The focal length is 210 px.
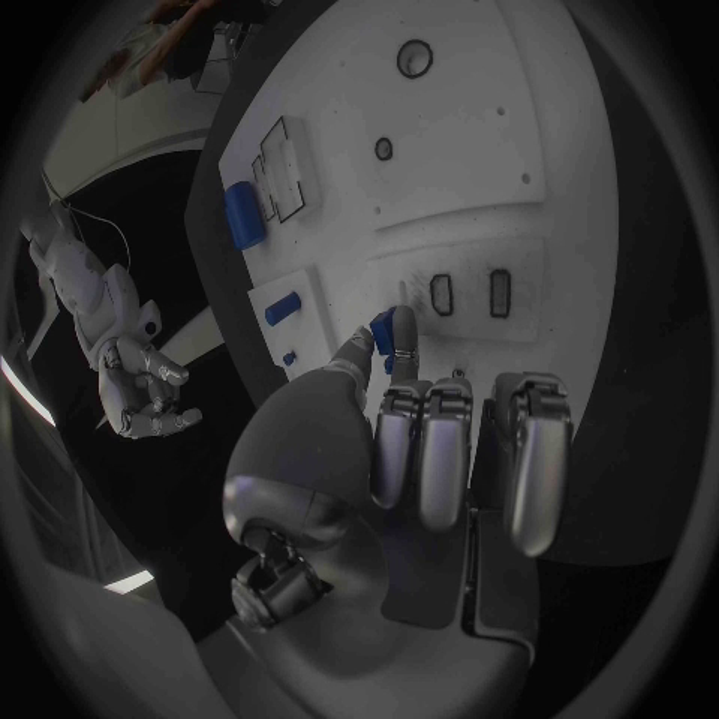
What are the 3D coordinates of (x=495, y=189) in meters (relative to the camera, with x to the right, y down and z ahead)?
(0.069, -0.071, 0.079)

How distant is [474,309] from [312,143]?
16.2 cm

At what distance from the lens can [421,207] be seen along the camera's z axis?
0.349 feet

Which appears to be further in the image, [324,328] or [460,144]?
[324,328]

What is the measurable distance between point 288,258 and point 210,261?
1.067 ft

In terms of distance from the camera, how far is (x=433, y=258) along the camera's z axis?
0.117 m

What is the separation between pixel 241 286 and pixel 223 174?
15.7cm

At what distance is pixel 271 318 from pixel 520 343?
0.677ft

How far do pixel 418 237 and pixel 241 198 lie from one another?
19.2 centimetres

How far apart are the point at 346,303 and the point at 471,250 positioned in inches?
4.61

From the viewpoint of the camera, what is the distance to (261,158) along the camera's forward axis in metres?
0.147

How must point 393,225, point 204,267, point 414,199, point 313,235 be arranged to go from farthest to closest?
point 204,267, point 313,235, point 393,225, point 414,199

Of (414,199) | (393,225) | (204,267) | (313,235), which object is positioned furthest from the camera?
(204,267)

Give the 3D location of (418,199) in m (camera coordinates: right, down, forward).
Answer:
(0.033, -0.076, 0.105)

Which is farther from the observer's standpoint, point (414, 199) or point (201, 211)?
point (201, 211)

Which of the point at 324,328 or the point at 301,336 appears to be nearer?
the point at 324,328

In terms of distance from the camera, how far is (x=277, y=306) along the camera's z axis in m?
0.187

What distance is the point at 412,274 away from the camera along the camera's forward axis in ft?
0.430

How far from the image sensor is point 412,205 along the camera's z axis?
0.109m

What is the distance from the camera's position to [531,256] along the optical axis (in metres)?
0.082

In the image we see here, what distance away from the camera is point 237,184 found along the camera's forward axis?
0.168m

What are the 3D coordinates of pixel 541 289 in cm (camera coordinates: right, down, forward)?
(10.6, -3.3, 9.1)

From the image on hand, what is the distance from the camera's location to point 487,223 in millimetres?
95
